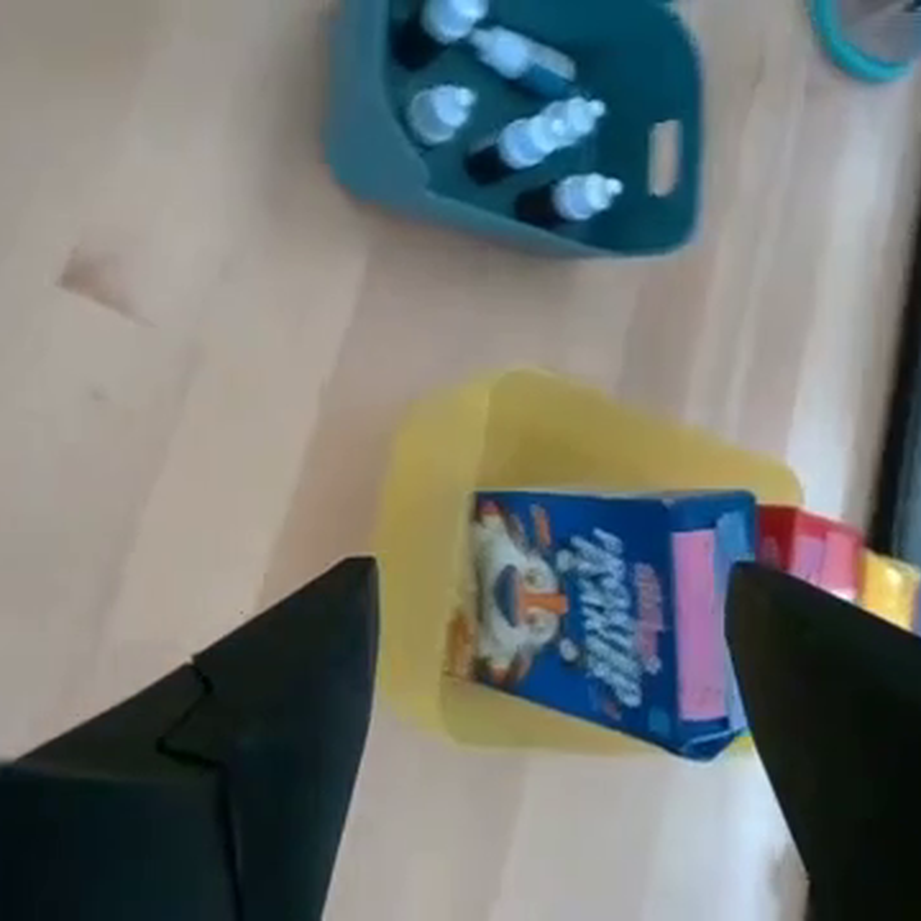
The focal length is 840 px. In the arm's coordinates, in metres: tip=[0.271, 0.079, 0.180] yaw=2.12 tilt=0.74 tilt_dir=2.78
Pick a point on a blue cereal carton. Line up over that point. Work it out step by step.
Blue cereal carton: at (587, 622)
Where the gripper would land: (157, 545)
Offset right in the picture ≈ 0.111 m
Offset up in the picture ≈ -0.023 m
Picture right, in the arm's axes = (cos(yaw), sin(yaw)) = (cos(2.12), sin(2.12)) = (-0.522, 0.853)
Picture up, in the arm's axes = (-sin(yaw), cos(yaw)) = (-0.853, -0.522)
Move = offset right · picture right + offset up · picture up = 0.111 · (-0.522, 0.853) + (-0.023) · (-0.853, -0.522) = (-0.038, 0.107) m
Goal = tip + move = (0.271, 0.079) + (-0.038, 0.107) = (0.233, 0.186) m
Distance to move = √((-0.038)² + 0.107²) = 0.114 m
Already lined up (within 0.02 m)? 0.114 ≥ 0.02, so no
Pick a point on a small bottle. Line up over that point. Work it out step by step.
Small bottle: at (571, 200)
Where the gripper would land: (157, 545)
Offset right in the picture ≈ 0.147 m
Offset up in the picture ≈ 0.137 m
Picture right, in the arm's axes = (cos(yaw), sin(yaw)) = (cos(2.12), sin(2.12)) = (-0.522, 0.853)
Picture up, in the arm's axes = (-sin(yaw), cos(yaw)) = (-0.853, -0.522)
Move = offset right · picture right + offset up · picture up = 0.147 · (-0.522, 0.853) + 0.137 · (-0.853, -0.522) = (-0.194, 0.054) m
Goal = tip + move = (0.271, 0.079) + (-0.194, 0.054) = (0.077, 0.133) m
Distance to move = √((-0.194)² + 0.054²) = 0.201 m
Already lined up (within 0.02 m)? 0.201 ≥ 0.02, so no
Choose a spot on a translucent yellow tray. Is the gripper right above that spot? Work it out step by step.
Translucent yellow tray: at (520, 431)
Where the gripper would land: (157, 545)
Offset right in the picture ≈ 0.147 m
Offset up in the picture ≈ 0.046 m
Picture right, in the arm's axes = (cos(yaw), sin(yaw)) = (cos(2.12), sin(2.12)) = (-0.522, 0.853)
Picture up, in the arm's axes = (-sin(yaw), cos(yaw)) = (-0.853, -0.522)
Move = offset right · picture right + offset up · picture up = 0.147 · (-0.522, 0.853) + 0.046 · (-0.853, -0.522) = (-0.116, 0.101) m
Goal = tip + move = (0.271, 0.079) + (-0.116, 0.101) = (0.155, 0.180) m
Distance to move = √((-0.116)² + 0.101²) = 0.154 m
Lined up (within 0.02 m)? 0.154 ≥ 0.02, so no
